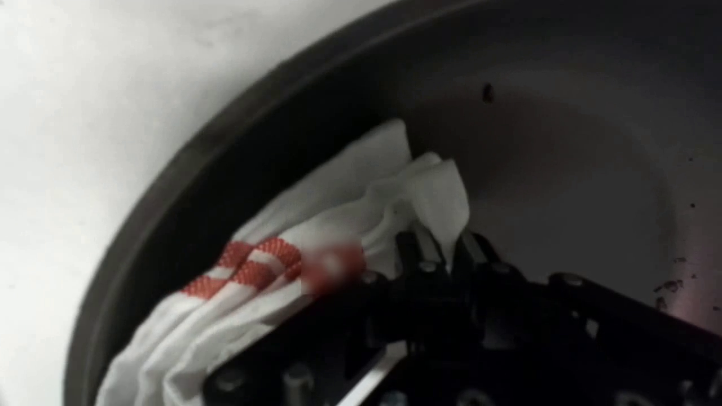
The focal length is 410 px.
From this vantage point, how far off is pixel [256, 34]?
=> About 142 mm.
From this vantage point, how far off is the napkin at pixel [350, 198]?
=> About 164 mm.
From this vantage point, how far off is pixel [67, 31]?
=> About 132 mm.
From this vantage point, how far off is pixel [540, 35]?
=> About 149 mm.
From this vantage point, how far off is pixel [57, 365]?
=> About 182 mm.
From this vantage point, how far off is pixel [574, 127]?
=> About 174 mm.
